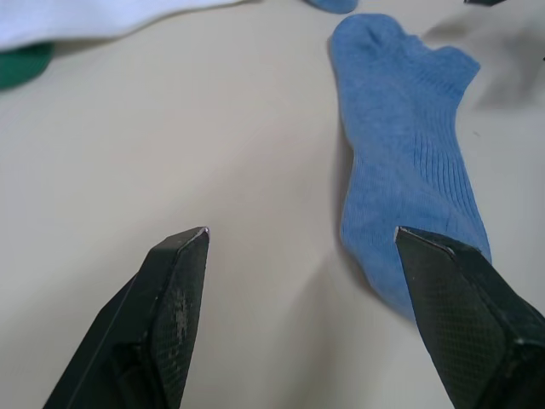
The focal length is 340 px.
[request] Work out how far pixel 471,325 is from the camera's viewpoint. Tell me briefly.
[reply] Estimated at 65 millimeters.
[request] Work out how far pixel 91,69 is from the camera's viewpoint. Tell me briefly.
[reply] Estimated at 155 millimeters.
[request] Work out how far pixel 390,322 is from the camera's viewpoint. Tell me briefly.
[reply] Estimated at 129 millimeters.
[request] Work out how far pixel 347,90 is from the camera's viewpoint. Tell me briefly.
[reply] Estimated at 193 millimeters.
[request] Work out how far pixel 474,294 is from the camera's viewpoint. Tell me briefly.
[reply] Estimated at 65 millimeters.
[request] Work out how far pixel 478,316 is from the camera's viewpoint. Tell me briefly.
[reply] Estimated at 63 millimeters.
[request] Is pixel 403,179 at less than 330 millimeters from the camera?
[reply] Yep
[request] Measure the straight-line distance from pixel 390,322 to pixel 347,90. Tell me briefly.
[reply] About 127 millimeters.
